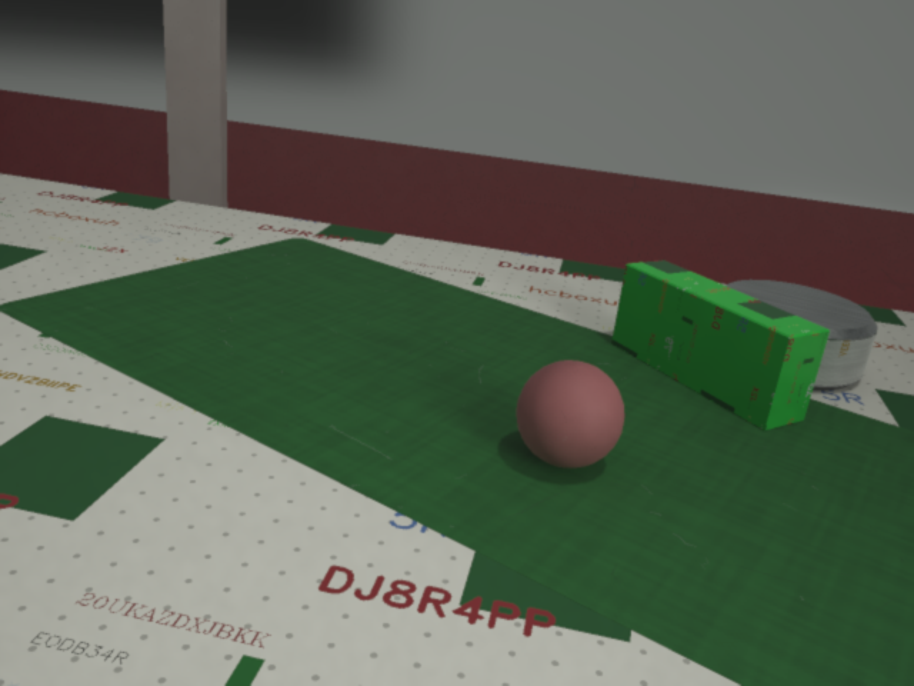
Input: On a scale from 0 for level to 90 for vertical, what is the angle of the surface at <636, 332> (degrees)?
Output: 90 degrees
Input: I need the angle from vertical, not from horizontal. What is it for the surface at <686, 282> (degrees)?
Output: 88 degrees
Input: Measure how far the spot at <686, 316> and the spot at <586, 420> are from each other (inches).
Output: 5.2in
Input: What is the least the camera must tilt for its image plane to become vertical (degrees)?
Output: 22 degrees
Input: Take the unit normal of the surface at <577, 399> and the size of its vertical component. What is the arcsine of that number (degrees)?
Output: 42 degrees
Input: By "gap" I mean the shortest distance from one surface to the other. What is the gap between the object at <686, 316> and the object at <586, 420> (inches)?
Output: 3.4in
